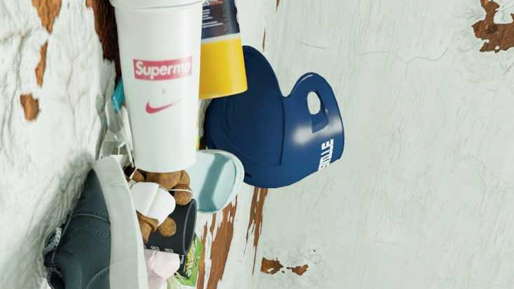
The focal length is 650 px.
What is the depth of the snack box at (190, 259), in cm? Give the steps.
Edge pixels: (194, 235), (184, 285)
Actual span ≈ 9.2 cm
Span in the image = √((194 − 184)² + (285 − 235)²) = 51 px
Depth = focal length × actual span / span in the image = 650 × 9.2 / 51 = 117.3 cm
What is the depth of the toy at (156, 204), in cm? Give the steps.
Edge pixels: (144, 171), (144, 244)
Actual span ≈ 8.5 cm
Span in the image = 244 − 171 = 73 px
Depth = focal length × actual span / span in the image = 650 × 8.5 / 73 = 75.7 cm
